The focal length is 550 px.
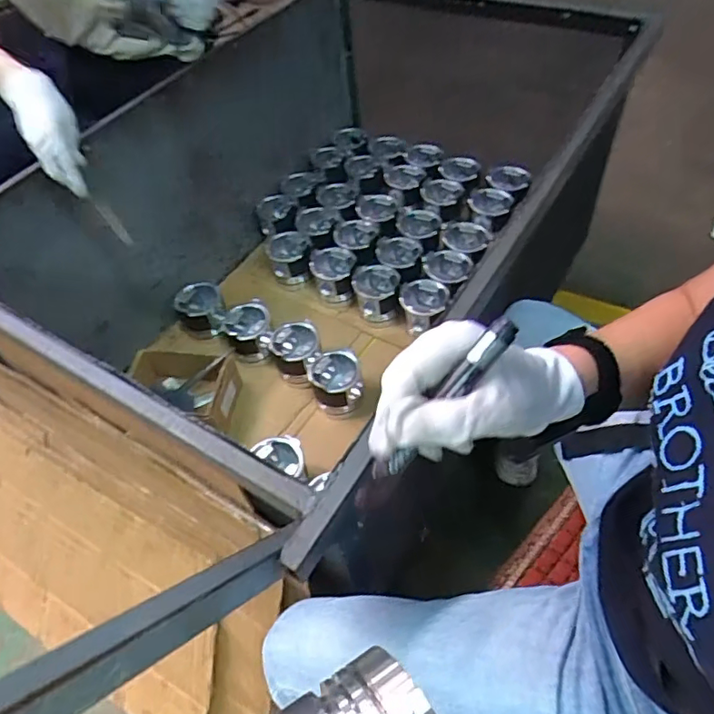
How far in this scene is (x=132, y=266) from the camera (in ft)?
3.53

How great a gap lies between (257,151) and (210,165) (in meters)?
0.18

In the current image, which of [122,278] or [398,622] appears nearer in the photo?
[398,622]

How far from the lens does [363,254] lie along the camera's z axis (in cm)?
120.2

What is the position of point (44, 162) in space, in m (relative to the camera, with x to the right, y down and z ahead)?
(-0.450, -0.280, 0.791)

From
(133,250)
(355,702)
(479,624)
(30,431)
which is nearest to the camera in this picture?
(355,702)

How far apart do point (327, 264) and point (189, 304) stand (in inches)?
12.12

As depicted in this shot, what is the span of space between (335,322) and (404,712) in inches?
38.88

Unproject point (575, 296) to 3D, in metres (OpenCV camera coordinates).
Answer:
(0.543, -0.150, 1.368)

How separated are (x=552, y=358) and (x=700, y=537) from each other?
0.13m

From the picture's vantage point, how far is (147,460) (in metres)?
0.76

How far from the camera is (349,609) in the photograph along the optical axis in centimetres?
60.2

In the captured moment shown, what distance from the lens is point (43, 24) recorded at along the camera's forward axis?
3.385 feet

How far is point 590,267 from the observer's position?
1.34 m

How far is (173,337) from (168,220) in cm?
24.9

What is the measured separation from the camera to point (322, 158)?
4.623 ft

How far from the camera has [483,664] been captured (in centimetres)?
50.4

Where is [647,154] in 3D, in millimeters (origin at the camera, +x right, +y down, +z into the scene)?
(636, -443, 1206)

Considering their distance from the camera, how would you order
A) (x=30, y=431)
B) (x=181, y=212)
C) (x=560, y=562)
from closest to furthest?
(x=560, y=562), (x=30, y=431), (x=181, y=212)

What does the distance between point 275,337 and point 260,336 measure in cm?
3.9

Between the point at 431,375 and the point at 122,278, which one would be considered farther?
the point at 122,278

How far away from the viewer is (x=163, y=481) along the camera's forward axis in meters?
0.76

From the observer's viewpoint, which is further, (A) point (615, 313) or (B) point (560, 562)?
(A) point (615, 313)
